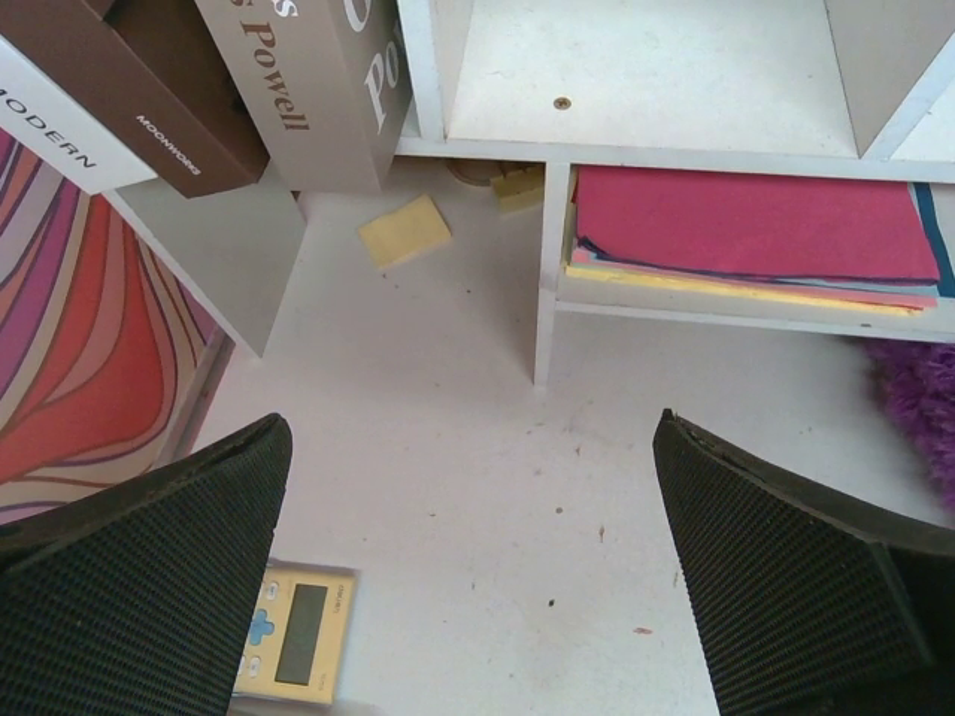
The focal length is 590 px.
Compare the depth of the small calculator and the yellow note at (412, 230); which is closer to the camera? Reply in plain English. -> The small calculator is closest.
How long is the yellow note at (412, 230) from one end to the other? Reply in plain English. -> Maybe 74mm.
